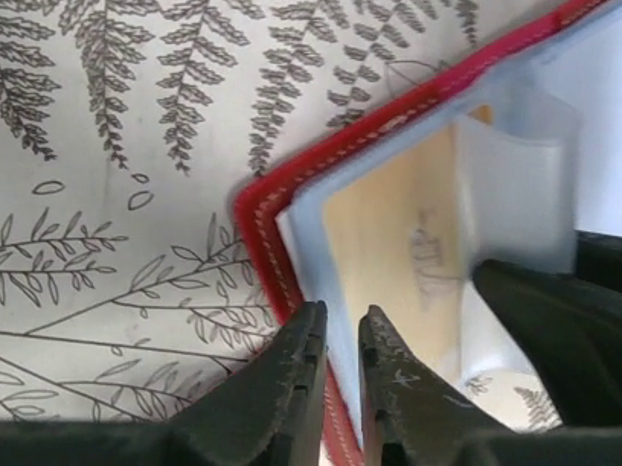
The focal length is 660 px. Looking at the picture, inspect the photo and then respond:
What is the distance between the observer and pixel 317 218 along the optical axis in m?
0.15

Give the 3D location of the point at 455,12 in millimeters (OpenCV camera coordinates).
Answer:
(34, -53, 155)

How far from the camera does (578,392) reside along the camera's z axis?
0.17 m

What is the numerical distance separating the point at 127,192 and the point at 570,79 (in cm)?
13.0

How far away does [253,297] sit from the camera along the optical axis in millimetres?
151

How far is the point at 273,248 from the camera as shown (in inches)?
5.81

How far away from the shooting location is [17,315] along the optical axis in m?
0.12

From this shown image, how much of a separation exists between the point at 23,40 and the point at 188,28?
0.092ft

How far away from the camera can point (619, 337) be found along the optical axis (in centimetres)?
14.4

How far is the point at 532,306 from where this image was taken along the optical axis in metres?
0.16

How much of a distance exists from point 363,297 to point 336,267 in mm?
14

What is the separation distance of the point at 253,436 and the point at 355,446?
125 millimetres

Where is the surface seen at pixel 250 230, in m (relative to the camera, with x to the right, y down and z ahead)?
(-0.013, 0.000, 0.143)

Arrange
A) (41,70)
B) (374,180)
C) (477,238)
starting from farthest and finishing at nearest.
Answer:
(477,238), (374,180), (41,70)

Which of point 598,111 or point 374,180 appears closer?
point 374,180

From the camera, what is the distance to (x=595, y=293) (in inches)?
6.04

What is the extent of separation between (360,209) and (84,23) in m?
0.07

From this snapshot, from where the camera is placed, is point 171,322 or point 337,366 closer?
point 171,322

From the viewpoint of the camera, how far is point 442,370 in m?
0.20

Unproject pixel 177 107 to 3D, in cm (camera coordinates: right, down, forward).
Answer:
(-2.5, -2.3, 12.4)

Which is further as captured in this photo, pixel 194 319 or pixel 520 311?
pixel 520 311

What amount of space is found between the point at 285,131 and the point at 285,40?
19 millimetres

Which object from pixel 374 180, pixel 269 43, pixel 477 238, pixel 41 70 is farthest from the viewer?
pixel 477 238
